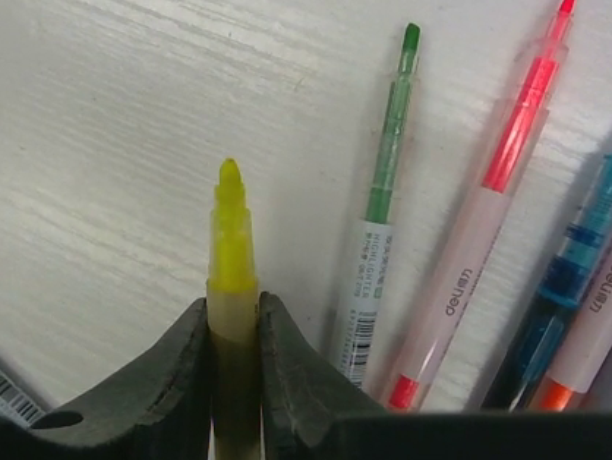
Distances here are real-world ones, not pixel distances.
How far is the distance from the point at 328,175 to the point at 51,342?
0.089 meters

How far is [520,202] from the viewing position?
13.9cm

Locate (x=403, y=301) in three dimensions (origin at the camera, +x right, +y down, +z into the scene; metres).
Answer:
(0.024, 0.018, 0.145)

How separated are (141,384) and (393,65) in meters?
0.091

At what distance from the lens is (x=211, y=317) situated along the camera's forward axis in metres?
0.126

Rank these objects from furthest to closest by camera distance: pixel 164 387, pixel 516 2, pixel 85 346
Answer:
pixel 85 346
pixel 516 2
pixel 164 387

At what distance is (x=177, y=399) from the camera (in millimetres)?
83

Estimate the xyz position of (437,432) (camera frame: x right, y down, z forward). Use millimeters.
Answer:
(8, 12, 35)

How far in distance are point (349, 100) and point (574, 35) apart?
0.167 ft

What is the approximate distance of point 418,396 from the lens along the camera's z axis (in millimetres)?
143

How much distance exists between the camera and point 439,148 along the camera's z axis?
13.8 cm

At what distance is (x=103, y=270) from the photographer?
151mm

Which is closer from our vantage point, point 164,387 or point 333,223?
point 164,387

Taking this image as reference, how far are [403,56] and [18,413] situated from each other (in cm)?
13.6

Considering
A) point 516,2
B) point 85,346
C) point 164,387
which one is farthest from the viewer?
point 85,346

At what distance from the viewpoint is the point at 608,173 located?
0.133m

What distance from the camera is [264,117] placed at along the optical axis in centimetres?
14.1

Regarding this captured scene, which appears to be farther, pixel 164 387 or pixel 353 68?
pixel 353 68

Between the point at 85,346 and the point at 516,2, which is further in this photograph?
the point at 85,346

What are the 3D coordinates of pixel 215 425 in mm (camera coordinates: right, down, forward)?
(-20, 44, 129)

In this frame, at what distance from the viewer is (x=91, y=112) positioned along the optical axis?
0.473ft

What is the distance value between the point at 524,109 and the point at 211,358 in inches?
3.47
